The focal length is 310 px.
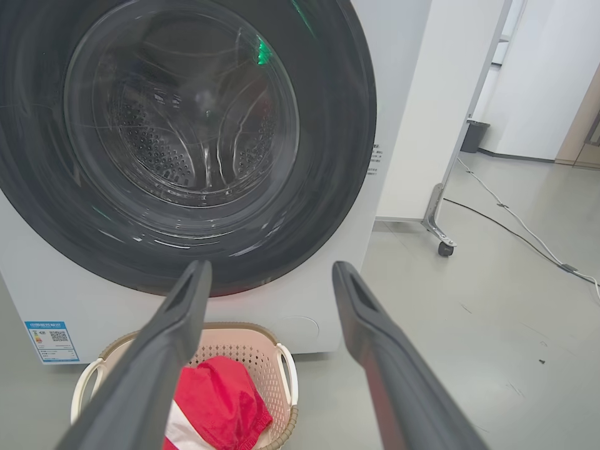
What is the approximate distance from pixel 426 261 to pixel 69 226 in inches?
39.72

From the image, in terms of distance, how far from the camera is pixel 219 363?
0.477m

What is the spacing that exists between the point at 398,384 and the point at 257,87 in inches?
15.00

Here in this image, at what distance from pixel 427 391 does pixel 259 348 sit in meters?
0.496

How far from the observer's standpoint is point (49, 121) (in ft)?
1.091

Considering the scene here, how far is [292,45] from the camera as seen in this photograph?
1.082ft

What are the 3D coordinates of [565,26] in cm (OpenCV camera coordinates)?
(195.1, -146.0, 227.1)

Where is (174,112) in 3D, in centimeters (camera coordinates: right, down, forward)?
(-16.9, -15.1, 40.2)

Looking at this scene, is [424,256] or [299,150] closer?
[299,150]

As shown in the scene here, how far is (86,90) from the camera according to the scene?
348 millimetres

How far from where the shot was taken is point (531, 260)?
3.931 ft

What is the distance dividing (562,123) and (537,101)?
0.359m

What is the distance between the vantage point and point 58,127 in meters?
0.343

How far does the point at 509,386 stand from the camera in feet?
2.164

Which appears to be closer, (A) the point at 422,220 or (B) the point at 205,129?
(B) the point at 205,129

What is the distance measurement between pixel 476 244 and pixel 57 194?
1.346 metres

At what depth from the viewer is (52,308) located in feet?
1.511

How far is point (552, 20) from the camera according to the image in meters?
2.238

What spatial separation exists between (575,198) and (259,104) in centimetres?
247.4

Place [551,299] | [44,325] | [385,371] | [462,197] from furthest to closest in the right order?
[462,197], [551,299], [44,325], [385,371]

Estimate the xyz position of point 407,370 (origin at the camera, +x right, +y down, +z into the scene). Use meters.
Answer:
(0.023, 0.031, 0.069)

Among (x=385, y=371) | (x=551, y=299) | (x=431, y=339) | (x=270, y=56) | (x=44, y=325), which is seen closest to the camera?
(x=385, y=371)
